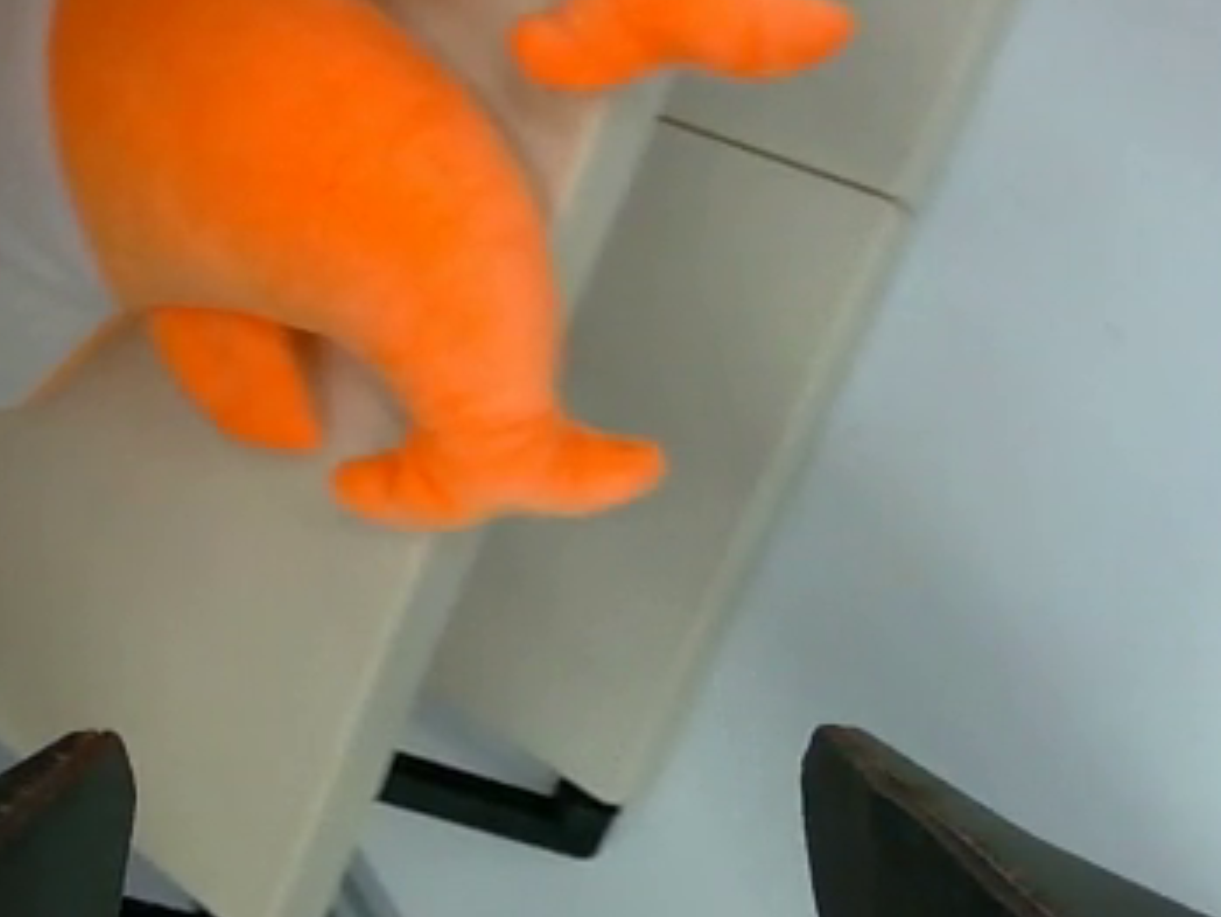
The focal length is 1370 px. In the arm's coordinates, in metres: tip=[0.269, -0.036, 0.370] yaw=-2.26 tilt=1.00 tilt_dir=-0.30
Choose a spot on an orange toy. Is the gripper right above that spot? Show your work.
Orange toy: at (1, 117)
Going straight down, the gripper lands at: (1012, 669)
Gap right in the picture ~ -0.123 m
Gap up in the picture ~ 0.108 m
Picture right, in the arm's axes = (cos(yaw), sin(yaw)) = (cos(-2.26), sin(-2.26)) = (-0.636, -0.772)
Picture up, in the arm's axes = (-sin(yaw), cos(yaw)) = (0.772, -0.636)
Move = gap right * picture right + gap up * picture up = -0.123 * (-0.636, -0.772) + 0.108 * (0.772, -0.636) = (0.162, 0.026) m
New position = tip + move = (0.269, -0.036) + (0.162, 0.026) = (0.431, -0.010) m
Length of the move = sqrt(0.162**2 + 0.026**2) = 0.164 m
Lined up (within 0.02 m)? 0.164 >= 0.02, so no
